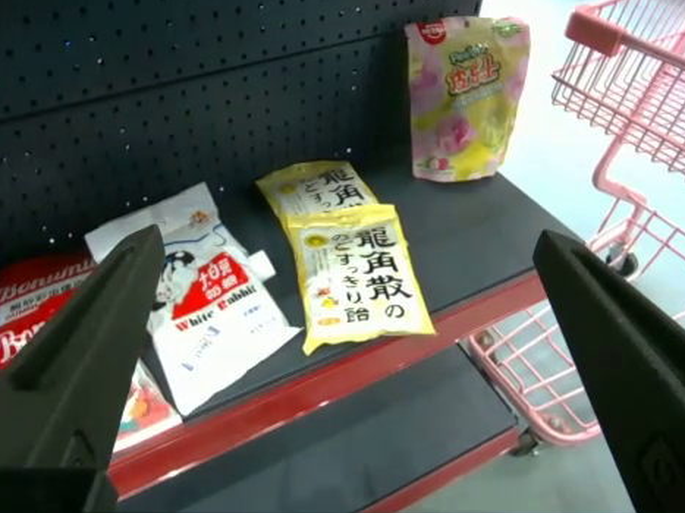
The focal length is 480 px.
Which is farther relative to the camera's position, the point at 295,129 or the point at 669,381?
the point at 295,129

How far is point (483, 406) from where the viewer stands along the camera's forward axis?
0.854 metres

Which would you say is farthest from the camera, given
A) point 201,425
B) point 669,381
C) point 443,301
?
point 443,301

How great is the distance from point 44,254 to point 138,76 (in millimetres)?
239

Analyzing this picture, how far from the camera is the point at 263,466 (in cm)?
75.8

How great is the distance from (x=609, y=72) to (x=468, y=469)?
2.128ft

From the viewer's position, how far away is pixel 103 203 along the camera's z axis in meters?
0.547

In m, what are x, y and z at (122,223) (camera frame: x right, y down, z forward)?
(-0.226, -0.033, 0.481)

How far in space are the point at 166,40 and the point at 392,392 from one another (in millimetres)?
657

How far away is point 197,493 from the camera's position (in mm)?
721

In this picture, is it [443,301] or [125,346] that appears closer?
[125,346]

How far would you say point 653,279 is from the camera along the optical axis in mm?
1359

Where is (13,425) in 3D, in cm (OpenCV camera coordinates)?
(-4.8, 2.5, 6.7)

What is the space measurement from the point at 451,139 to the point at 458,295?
21.6 centimetres

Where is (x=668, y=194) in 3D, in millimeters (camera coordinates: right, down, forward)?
(1062, -203, 1624)

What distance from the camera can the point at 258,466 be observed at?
757 mm

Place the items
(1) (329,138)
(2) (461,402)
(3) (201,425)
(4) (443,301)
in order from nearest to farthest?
(3) (201,425) < (4) (443,301) < (1) (329,138) < (2) (461,402)

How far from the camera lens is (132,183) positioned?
549 mm

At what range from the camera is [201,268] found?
1.552 feet

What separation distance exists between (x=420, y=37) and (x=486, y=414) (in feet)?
2.036

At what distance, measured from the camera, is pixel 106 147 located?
1.663ft

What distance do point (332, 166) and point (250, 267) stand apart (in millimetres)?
219
